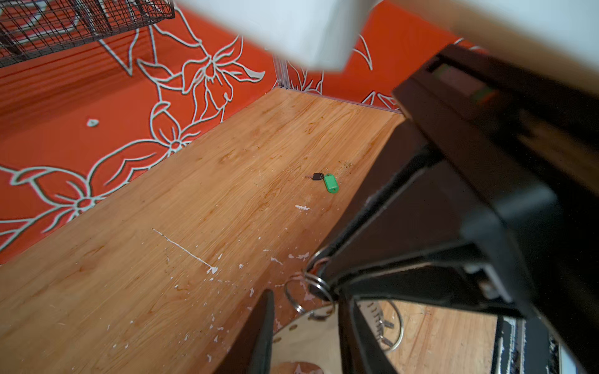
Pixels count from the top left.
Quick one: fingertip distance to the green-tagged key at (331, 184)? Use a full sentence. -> From the end effector fingertips to the green-tagged key at (331, 184) it is 0.332 meters.
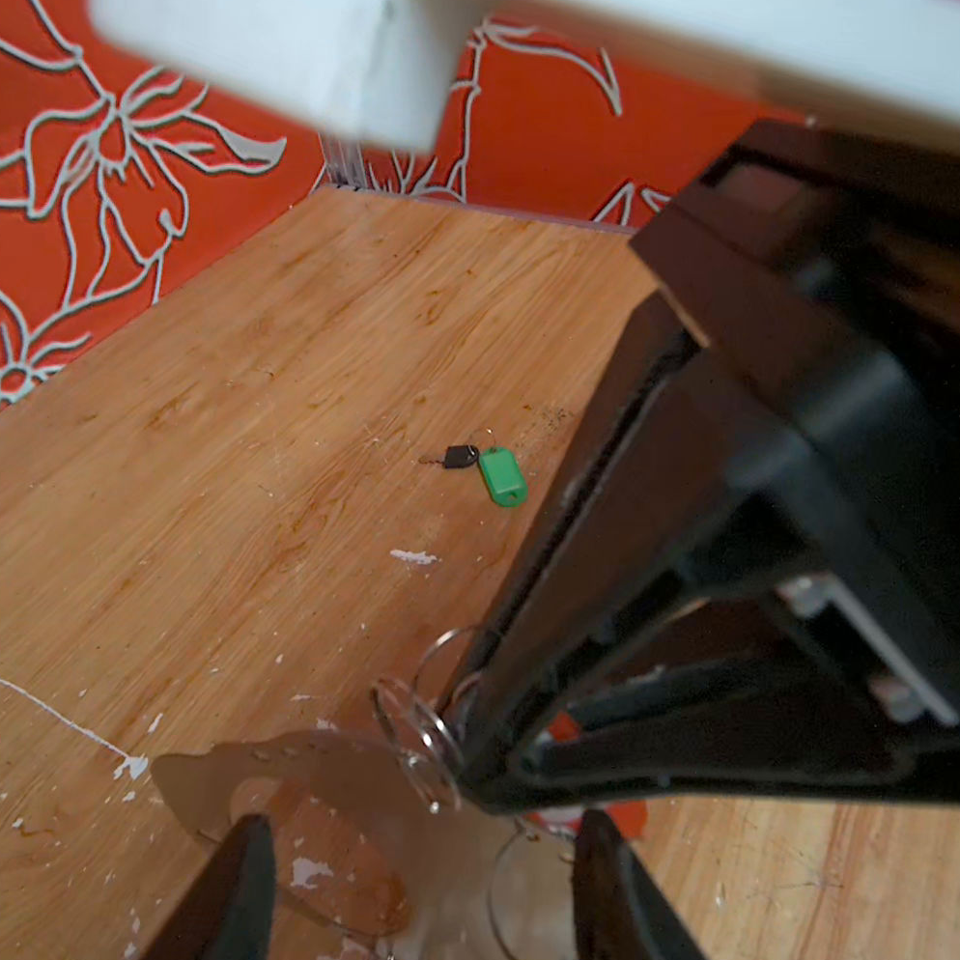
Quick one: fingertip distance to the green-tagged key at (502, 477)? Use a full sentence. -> From the end effector fingertips to the green-tagged key at (502, 477) it is 0.322 meters.
